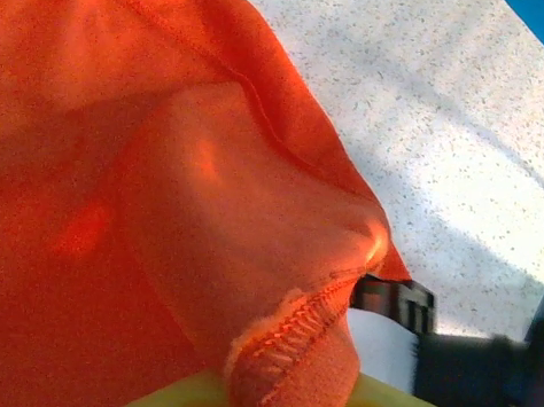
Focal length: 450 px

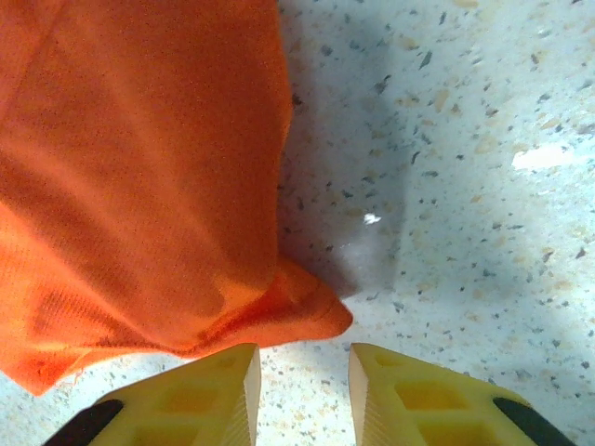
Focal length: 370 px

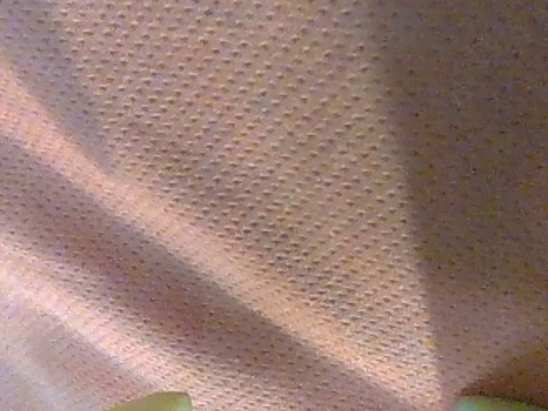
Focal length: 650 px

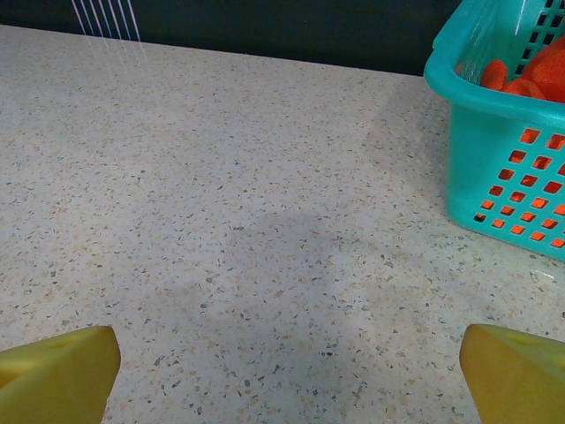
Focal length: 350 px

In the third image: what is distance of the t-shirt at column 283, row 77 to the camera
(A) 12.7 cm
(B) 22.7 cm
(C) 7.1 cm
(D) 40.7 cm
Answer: (C) 7.1 cm
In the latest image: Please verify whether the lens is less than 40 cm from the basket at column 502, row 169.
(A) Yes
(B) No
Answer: (A) Yes
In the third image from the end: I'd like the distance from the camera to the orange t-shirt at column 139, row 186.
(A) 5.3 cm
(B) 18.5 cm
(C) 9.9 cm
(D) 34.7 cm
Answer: (C) 9.9 cm
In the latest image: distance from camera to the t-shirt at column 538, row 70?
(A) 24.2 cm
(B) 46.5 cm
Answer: (A) 24.2 cm
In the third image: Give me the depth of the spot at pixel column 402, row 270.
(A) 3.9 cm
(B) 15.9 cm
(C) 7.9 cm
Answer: (C) 7.9 cm
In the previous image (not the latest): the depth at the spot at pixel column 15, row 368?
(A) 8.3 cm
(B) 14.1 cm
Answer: (B) 14.1 cm
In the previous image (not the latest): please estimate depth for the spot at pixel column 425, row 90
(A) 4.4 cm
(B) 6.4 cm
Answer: (B) 6.4 cm
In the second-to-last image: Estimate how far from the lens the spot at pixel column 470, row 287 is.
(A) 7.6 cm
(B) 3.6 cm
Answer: (A) 7.6 cm
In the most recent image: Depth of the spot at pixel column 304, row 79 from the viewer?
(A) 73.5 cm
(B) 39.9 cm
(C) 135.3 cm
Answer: (B) 39.9 cm
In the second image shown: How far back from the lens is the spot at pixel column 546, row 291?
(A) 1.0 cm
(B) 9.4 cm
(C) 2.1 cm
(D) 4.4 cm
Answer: (B) 9.4 cm
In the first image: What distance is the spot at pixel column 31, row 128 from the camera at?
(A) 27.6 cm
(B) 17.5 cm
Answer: (A) 27.6 cm
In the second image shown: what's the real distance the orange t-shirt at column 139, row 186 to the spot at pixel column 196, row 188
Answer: 1.9 cm
